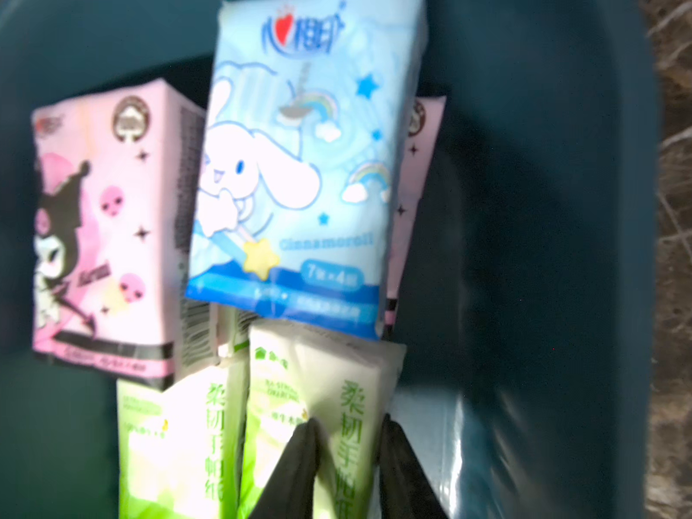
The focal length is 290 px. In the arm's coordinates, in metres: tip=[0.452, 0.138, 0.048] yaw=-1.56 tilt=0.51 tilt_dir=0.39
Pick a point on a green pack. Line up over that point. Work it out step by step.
Green pack: at (318, 386)
Where the gripper would land: (345, 432)
Gap right in the image: about -0.005 m
Gap up in the image: about 0.018 m
Image right, in the arm's axes = (cos(yaw), sin(yaw)) = (cos(-1.56), sin(-1.56)) = (0.011, -1.000)
Image up, in the arm's axes = (-sin(yaw), cos(yaw)) = (1.000, 0.011)
Move = gap right * image right + gap up * image up = -0.005 * (0.011, -1.000) + 0.018 * (1.000, 0.011) = (0.018, 0.005) m
New position = tip + move = (0.452, 0.138) + (0.018, 0.005) = (0.470, 0.143) m
Distance to move = sqrt(0.018^2 + 0.005^2) = 0.019 m
Lined up before moving (within 0.02 m)? 0.019 < 0.02, so yes
